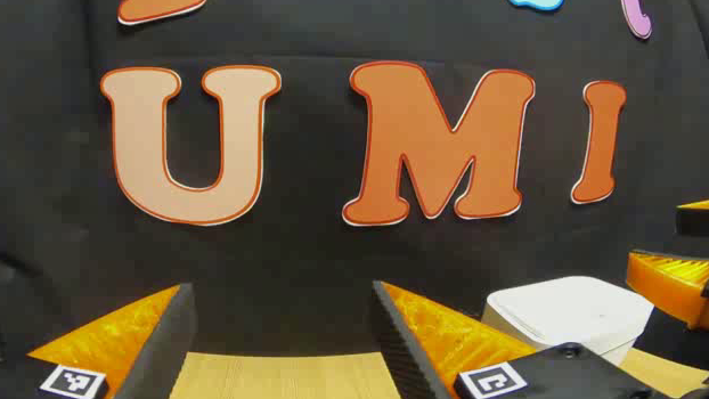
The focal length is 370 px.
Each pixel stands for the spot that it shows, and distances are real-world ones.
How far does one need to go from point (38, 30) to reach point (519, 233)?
1.038 metres

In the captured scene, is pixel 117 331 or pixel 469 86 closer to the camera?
pixel 117 331

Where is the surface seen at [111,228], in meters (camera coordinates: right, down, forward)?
(-0.422, 0.079, 0.544)

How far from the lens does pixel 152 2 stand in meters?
0.463

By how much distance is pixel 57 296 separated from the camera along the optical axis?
51.3 cm

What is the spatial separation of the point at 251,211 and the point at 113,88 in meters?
0.339

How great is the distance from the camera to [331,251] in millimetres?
629

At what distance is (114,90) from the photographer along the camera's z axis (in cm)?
48.7

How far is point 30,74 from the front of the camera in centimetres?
42.2

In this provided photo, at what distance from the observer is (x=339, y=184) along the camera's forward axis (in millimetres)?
601

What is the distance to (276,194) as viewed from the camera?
584mm

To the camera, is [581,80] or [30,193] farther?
[581,80]

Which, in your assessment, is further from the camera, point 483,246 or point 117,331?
point 483,246

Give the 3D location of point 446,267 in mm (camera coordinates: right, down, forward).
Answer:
(181, 153, 689)

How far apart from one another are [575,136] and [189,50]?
74.8cm

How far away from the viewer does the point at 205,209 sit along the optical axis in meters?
0.565

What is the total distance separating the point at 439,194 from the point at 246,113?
36.4 cm
